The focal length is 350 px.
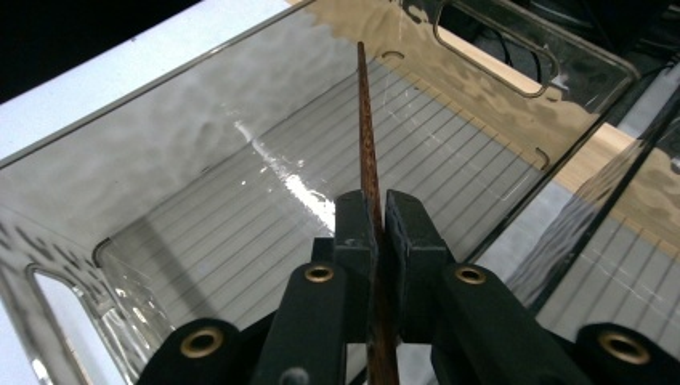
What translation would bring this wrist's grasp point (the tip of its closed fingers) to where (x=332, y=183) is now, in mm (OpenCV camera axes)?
(-13, -12, 108)

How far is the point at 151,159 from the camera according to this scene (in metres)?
0.190

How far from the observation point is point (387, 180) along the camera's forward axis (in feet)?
0.727

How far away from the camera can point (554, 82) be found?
7.81 inches

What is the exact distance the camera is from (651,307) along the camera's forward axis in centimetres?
18.4

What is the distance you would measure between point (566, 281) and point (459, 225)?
64 mm

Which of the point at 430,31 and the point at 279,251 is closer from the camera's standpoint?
the point at 279,251

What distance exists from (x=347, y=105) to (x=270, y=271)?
129mm

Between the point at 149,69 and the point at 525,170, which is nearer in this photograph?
the point at 525,170

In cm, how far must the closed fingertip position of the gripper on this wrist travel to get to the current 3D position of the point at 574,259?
7.6

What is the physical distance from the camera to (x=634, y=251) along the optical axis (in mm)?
199

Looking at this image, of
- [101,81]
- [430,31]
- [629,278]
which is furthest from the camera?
[101,81]

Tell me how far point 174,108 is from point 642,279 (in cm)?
26.9

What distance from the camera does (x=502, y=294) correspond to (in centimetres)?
6.2

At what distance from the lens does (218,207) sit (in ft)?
0.698

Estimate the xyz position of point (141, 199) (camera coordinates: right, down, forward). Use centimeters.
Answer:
(-11.5, 0.4, 20.3)

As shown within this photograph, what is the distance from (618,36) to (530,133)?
1.212 metres

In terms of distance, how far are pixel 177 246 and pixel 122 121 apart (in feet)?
0.248

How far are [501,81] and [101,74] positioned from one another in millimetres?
296

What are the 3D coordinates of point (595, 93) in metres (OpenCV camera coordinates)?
(0.136, -0.053, 0.184)

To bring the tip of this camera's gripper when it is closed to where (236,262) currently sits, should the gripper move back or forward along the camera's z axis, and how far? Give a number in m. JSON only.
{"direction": "forward", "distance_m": 0.084}

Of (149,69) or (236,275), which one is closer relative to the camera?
(236,275)

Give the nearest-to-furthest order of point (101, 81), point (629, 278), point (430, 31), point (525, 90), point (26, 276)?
point (26, 276) → point (629, 278) → point (525, 90) → point (430, 31) → point (101, 81)

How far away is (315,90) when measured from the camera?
0.814 feet

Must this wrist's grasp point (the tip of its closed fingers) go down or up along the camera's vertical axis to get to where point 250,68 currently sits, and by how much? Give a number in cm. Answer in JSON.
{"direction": "up", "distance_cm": 7.7}

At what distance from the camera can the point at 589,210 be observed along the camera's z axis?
14.5 cm

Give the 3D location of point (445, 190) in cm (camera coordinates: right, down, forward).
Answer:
(6.6, -0.2, 21.8)
